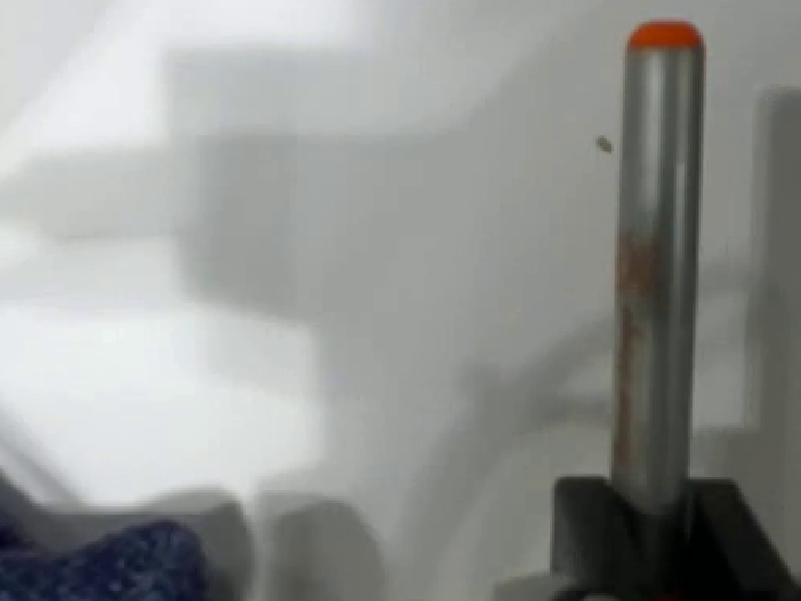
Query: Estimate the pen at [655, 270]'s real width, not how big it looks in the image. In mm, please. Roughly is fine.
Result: 11 mm wide.
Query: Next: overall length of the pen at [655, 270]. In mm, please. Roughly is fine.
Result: close to 64 mm
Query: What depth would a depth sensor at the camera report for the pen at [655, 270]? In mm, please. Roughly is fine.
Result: Close to 153 mm.
